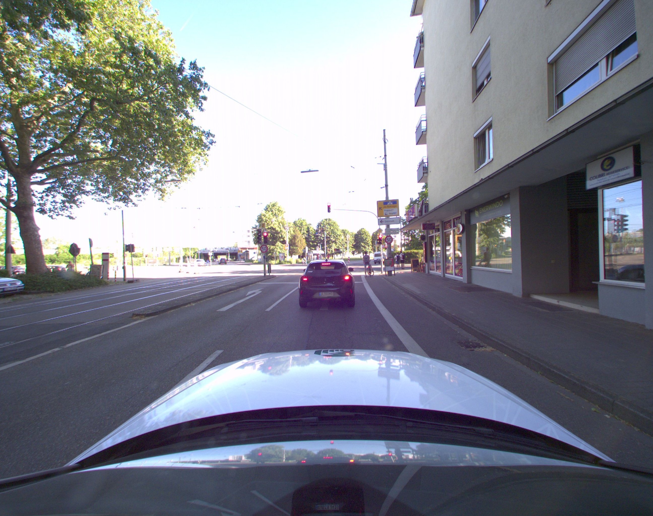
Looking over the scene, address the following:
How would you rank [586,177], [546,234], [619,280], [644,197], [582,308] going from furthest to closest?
[546,234], [582,308], [586,177], [619,280], [644,197]

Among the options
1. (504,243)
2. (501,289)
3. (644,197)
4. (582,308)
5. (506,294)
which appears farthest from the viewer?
(504,243)

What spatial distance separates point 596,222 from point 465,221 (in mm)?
5679

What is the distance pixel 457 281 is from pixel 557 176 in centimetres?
591

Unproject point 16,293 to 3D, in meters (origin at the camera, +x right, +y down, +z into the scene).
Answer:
(-15.09, 1.75, 11.72)

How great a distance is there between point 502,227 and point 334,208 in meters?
13.7

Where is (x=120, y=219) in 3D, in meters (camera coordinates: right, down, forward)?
(-16.52, -2.91, 19.19)

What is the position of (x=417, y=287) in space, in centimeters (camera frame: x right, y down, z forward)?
(363, 127, 1028)

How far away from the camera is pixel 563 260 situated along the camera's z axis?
6932 millimetres

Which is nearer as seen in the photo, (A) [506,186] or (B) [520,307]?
(B) [520,307]

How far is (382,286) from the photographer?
12087 mm

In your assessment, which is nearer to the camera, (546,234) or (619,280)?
(619,280)

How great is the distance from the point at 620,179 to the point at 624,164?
0.26 m

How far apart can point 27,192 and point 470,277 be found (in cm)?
2485

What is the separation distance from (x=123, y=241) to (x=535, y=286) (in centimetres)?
2558

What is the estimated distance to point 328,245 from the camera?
77164mm

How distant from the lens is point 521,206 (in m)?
7.03

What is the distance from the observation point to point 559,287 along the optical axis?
22.8 ft

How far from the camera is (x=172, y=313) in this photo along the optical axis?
6754 millimetres

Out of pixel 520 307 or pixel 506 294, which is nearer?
pixel 520 307

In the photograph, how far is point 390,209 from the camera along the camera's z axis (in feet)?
57.3

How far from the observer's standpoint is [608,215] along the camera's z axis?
4794 millimetres

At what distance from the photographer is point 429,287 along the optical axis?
390 inches
